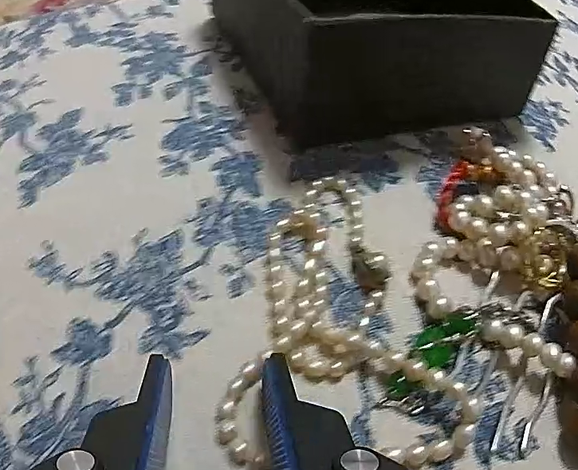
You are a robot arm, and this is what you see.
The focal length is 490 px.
### Estimate the distance between the camera and the spot at (358, 353). Answer in a sentence.
The spot at (358, 353) has a depth from the camera of 13.7cm.

### Estimate the distance between the camera and the spot at (563, 357). Answer in a sentence.
The spot at (563, 357) has a depth from the camera of 13.1cm.

### Estimate the distance between the camera and the spot at (249, 203). Answer in a sentence.
The spot at (249, 203) has a depth from the camera of 17.1cm.

